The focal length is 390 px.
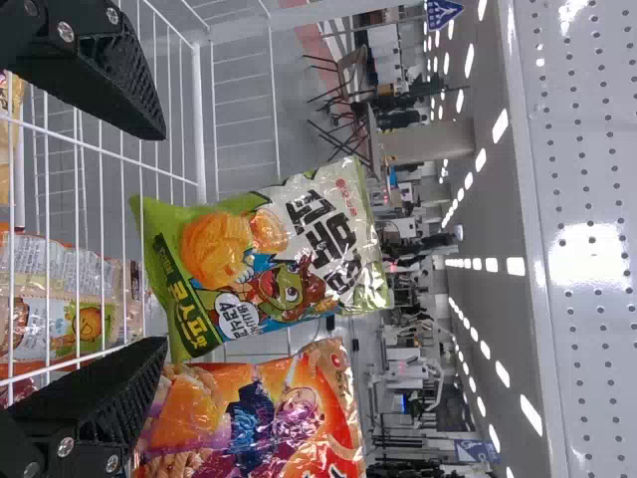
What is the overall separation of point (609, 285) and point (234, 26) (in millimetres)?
476

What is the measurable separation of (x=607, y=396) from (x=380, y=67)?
19.925 ft

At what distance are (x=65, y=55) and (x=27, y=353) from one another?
0.404m

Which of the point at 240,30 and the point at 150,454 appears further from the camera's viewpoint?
the point at 240,30

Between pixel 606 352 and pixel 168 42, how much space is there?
57.7 centimetres

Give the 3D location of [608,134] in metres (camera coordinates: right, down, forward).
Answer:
(0.264, -0.094, 0.359)

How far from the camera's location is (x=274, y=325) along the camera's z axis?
37.7 centimetres

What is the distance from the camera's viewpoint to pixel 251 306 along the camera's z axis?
0.367m

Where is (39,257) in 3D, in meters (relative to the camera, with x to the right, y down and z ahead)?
(-0.294, 0.022, 0.403)

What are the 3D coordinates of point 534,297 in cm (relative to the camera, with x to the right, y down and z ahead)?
(19.8, 5.7, 36.3)

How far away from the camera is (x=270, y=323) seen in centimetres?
37.3

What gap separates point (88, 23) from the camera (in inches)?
4.00

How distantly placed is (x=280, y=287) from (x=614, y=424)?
321 mm

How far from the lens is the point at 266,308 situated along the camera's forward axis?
37.0 centimetres

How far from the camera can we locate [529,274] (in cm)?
36.8

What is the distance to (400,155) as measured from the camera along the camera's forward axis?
6052mm

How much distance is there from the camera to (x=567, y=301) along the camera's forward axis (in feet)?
1.178

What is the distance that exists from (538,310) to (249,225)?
0.920 feet

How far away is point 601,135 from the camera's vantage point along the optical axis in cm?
36.0
